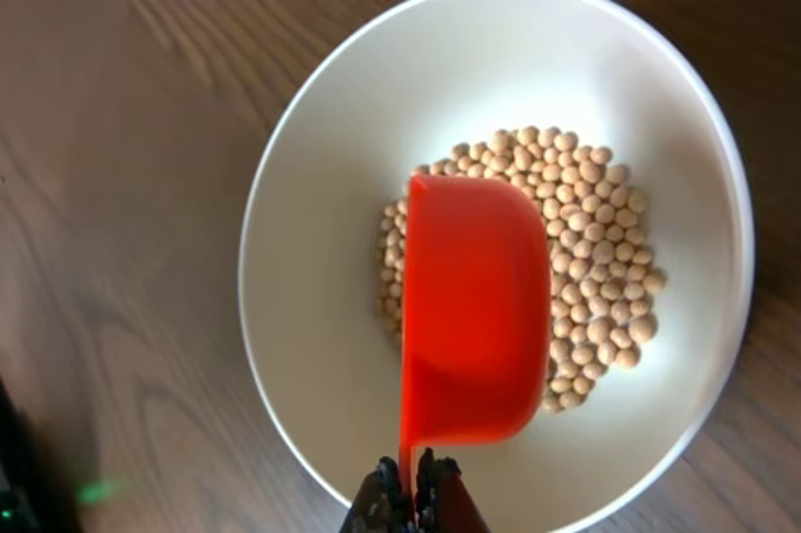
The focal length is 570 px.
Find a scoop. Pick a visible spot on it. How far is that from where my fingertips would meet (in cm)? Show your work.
Where the fingertips would meet: pixel (394, 518), depth ≈ 9.5 cm
Scoop: pixel (476, 253), depth ≈ 9.8 cm
Forward = object depth - fingertip depth = 9.8 - 9.5 = 0.3 cm
Right of the fingertips ≈ 1.4 cm
Down from the fingertips ≈ -4.5 cm
Straight-line distance = sqrt(forward^2 + right^2 + down^2) = sqrt(0.3^2 + 1.4^2 + (-4.5)^2) = 4.7 cm
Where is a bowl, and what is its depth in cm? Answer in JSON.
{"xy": [460, 68], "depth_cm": 19.9}
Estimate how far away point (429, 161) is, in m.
0.236
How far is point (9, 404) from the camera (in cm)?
55.2
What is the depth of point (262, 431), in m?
0.353
